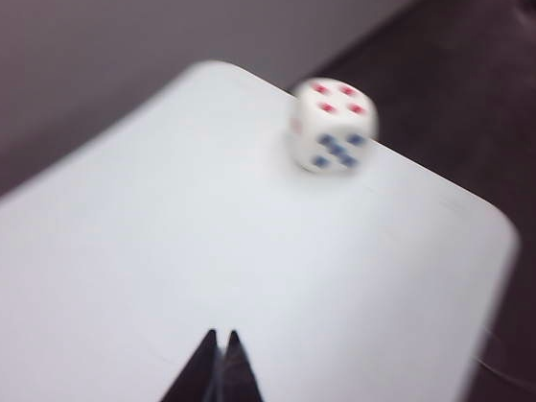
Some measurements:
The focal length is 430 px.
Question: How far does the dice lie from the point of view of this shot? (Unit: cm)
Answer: around 46.6 cm

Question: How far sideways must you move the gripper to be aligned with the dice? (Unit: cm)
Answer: 8.3 cm right

